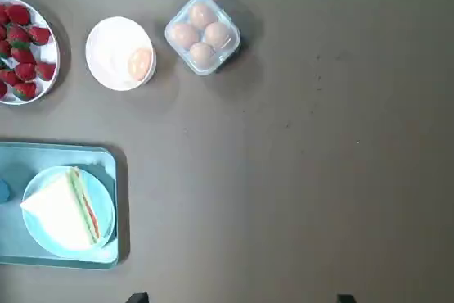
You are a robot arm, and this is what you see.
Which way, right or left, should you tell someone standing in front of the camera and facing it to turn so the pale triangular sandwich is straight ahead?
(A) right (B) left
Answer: A
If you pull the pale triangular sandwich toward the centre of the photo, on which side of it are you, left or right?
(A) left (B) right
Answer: B
